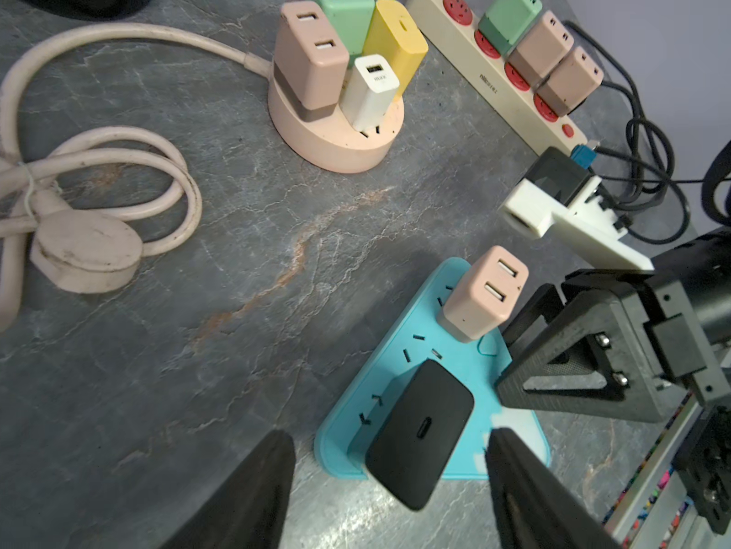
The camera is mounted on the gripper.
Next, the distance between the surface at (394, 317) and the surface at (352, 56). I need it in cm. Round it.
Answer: 18 centimetres
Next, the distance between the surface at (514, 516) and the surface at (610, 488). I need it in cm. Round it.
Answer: 28 centimetres
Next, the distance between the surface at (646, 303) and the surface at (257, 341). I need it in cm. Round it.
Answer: 21 centimetres
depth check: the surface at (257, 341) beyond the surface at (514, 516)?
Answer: yes
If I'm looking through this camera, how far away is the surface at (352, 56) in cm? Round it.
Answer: 22 centimetres
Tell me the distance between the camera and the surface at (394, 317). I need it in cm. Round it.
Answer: 22 centimetres
